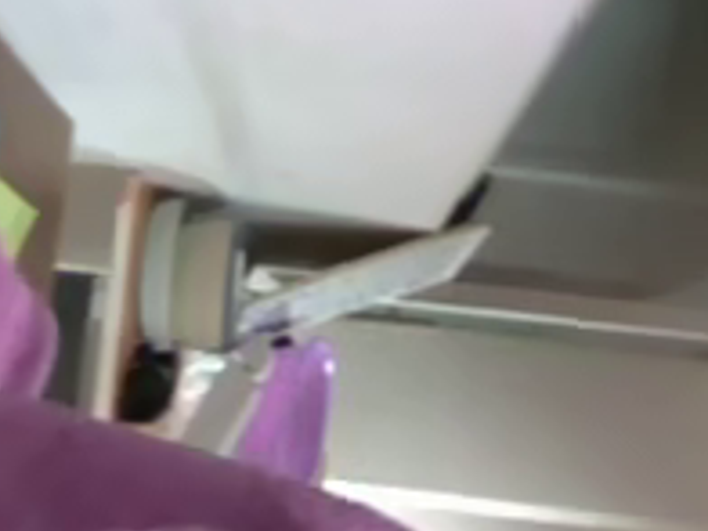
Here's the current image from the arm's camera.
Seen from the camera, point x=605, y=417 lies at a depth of 127.4in.
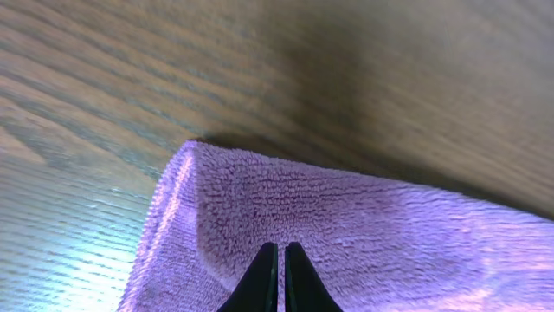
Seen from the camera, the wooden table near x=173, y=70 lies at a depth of 6.0in.
